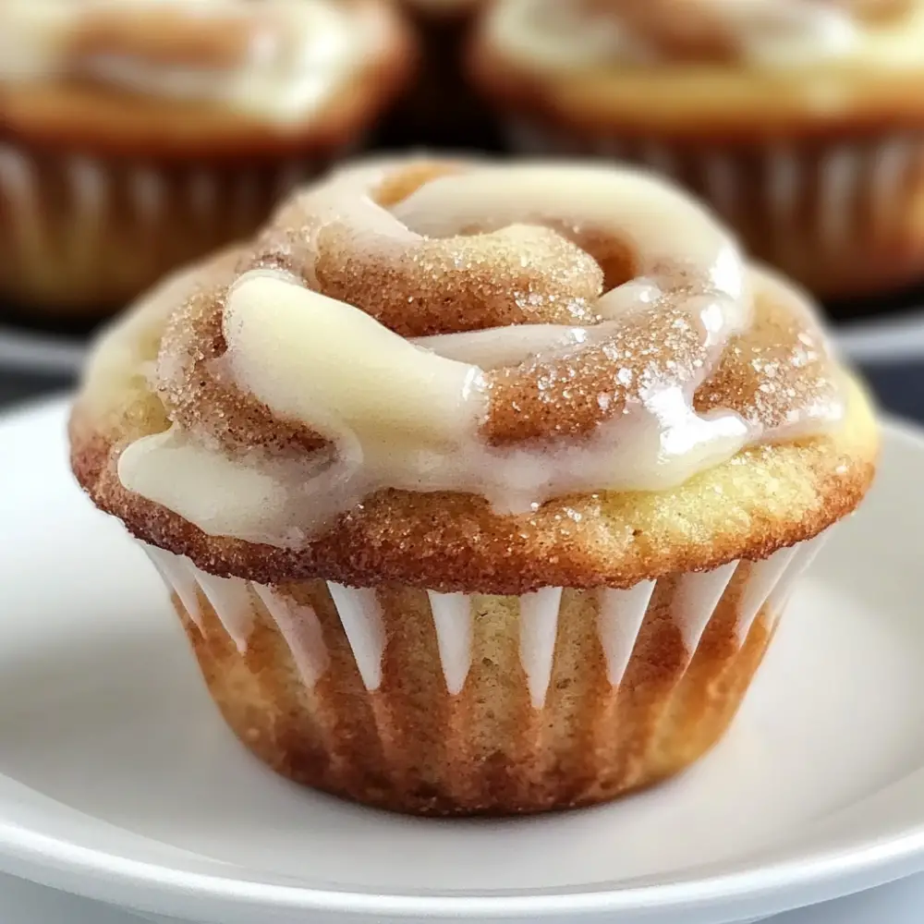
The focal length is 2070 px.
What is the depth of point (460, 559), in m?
0.181
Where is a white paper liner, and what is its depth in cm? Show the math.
Position in the image: (458, 616)
Edge pixels: (190, 616), (782, 607)
Apparent size = √((782 - 190)² + (616 - 607)²) = 592 px
True size ≈ 5.6 cm
Distance from the camera = focal length · true size / apparent size = 2070 · 5.6 / 592 = 19.6 cm
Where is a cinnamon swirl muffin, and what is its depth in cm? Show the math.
Position in the image: (475, 476)
Edge pixels: (76, 470), (869, 481)
Apparent size = √((869 - 76)² + (481 - 470)²) = 793 px
True size ≈ 7.5 cm
Distance from the camera = focal length · true size / apparent size = 2070 · 7.5 / 793 = 19.6 cm
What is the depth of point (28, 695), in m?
0.217
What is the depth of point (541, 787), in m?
0.203
